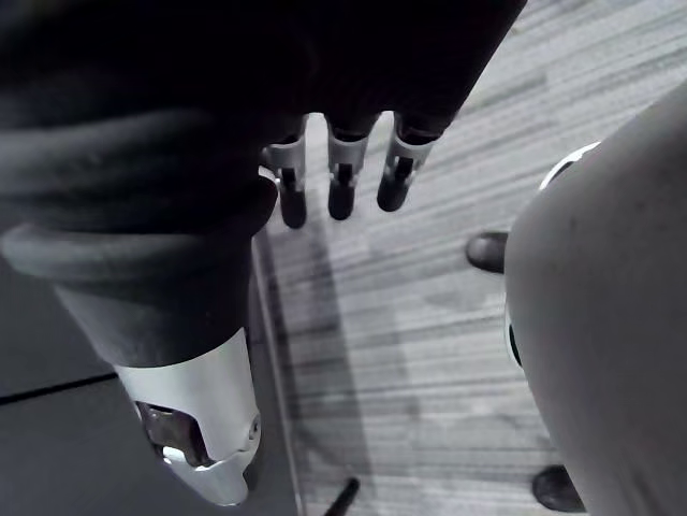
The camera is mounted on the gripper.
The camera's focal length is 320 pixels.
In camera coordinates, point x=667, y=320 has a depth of 11 cm.
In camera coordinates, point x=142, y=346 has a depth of 6 cm.
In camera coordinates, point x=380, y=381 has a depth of 65 cm.
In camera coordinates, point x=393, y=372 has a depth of 63 cm.
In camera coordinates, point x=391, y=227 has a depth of 64 cm.
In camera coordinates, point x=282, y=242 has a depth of 77 cm.
